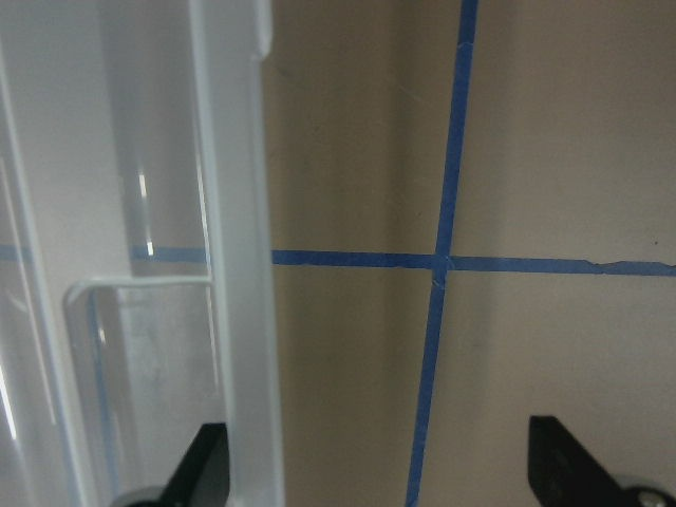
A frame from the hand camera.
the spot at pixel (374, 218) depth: 32 cm
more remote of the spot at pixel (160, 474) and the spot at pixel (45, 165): the spot at pixel (160, 474)
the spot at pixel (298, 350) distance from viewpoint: 34 cm
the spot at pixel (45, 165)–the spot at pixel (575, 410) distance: 40 cm
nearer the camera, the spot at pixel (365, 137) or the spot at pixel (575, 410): the spot at pixel (365, 137)
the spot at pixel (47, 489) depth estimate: 36 cm
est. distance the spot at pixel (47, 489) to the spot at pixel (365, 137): 34 cm
